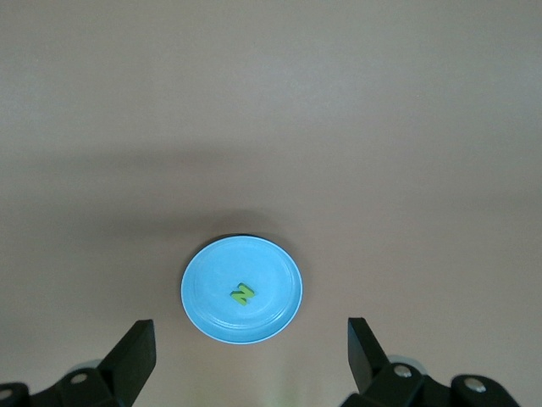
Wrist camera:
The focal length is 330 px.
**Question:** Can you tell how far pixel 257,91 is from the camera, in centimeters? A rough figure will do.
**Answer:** approximately 48 centimeters

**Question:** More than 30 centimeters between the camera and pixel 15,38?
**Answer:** yes

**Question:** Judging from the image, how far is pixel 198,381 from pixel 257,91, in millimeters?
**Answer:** approximately 520 millimeters

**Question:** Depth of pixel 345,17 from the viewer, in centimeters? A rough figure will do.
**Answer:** approximately 46 centimeters

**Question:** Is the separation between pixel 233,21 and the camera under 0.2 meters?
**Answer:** no

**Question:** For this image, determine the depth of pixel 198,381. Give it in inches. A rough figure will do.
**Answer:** approximately 24 inches

